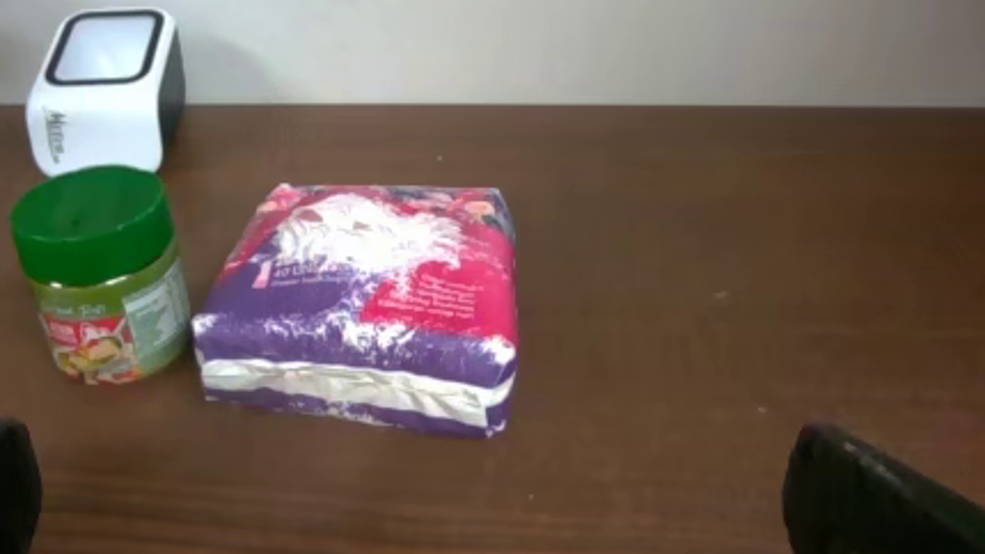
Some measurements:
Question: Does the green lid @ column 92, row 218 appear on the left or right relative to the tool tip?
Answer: left

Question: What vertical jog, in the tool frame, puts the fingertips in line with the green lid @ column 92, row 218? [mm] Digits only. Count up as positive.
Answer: -70

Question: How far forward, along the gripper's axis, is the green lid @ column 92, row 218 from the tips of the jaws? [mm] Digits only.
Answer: 206

